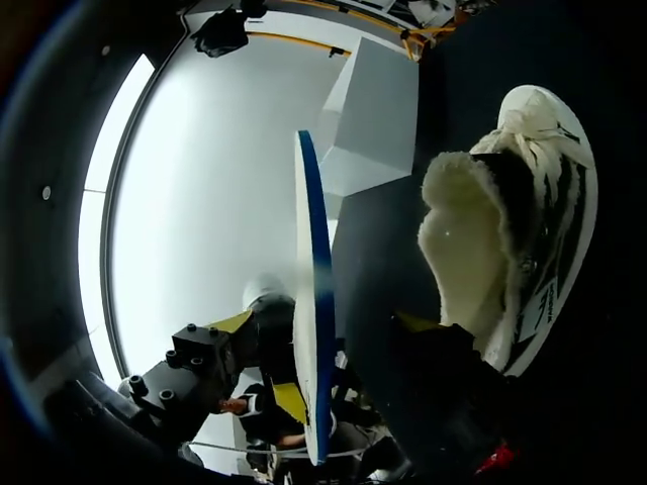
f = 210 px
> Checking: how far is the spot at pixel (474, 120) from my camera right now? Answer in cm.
It's 18.7 cm away.
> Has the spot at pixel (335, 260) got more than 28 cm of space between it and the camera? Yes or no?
yes
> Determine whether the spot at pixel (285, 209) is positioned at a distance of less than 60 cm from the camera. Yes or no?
no
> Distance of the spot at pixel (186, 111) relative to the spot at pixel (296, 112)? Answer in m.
Approximately 0.946 m.
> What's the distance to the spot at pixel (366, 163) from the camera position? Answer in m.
Maybe 0.336 m.
